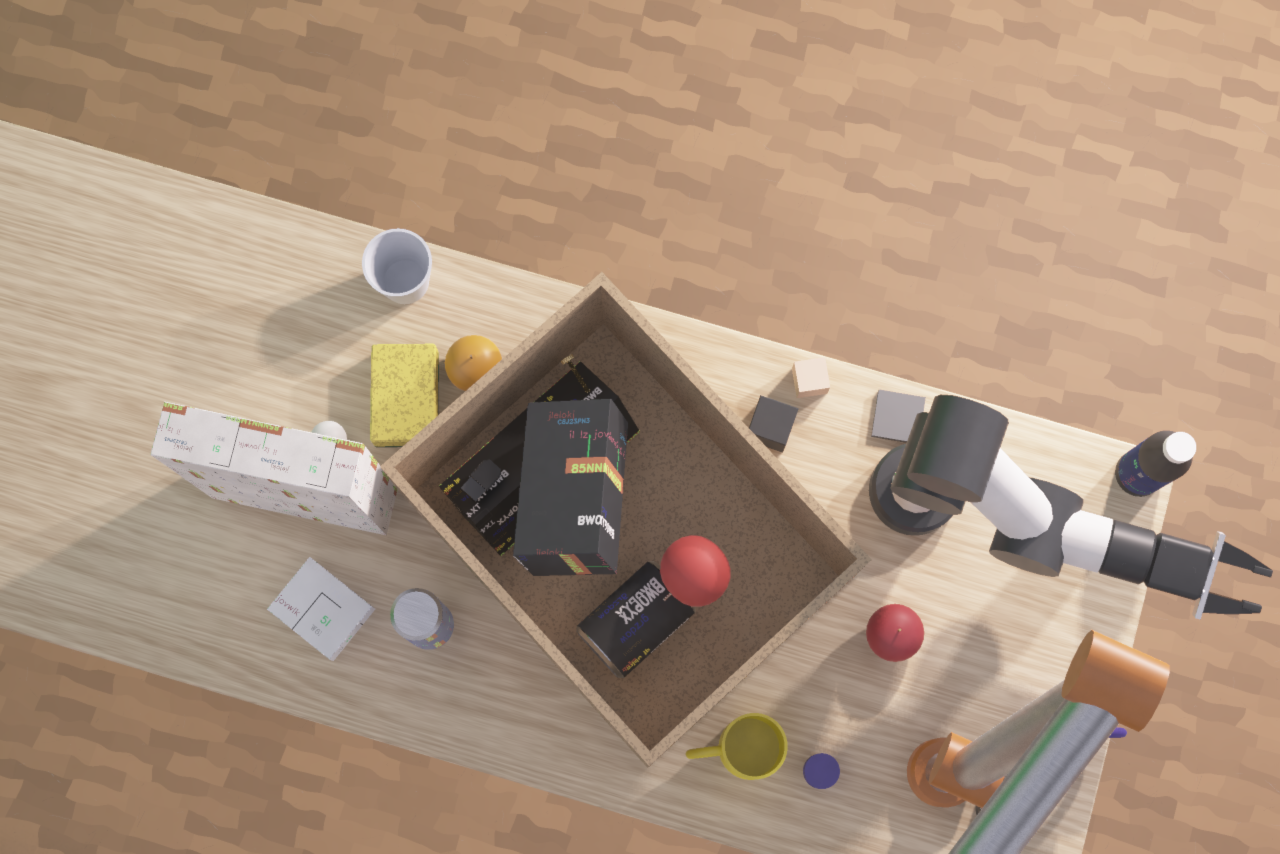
How distant is the surface at (298, 621) from the sponge at (402, 391)? Answer in a sentence.
=> A string stretched from the sponge at (402, 391) to the surface at (298, 621) would measure 1 foot.
How distant is the plug at (481, 479) from the surface at (347, 182)? Answer in a sentence.
=> A string stretched from the surface at (347, 182) to the plug at (481, 479) would measure 4 feet.
How distant is the box at (571, 488) from the block at (773, 422)? Answer in a sentence.
=> A string stretched from the block at (773, 422) to the box at (571, 488) would measure 1 foot.
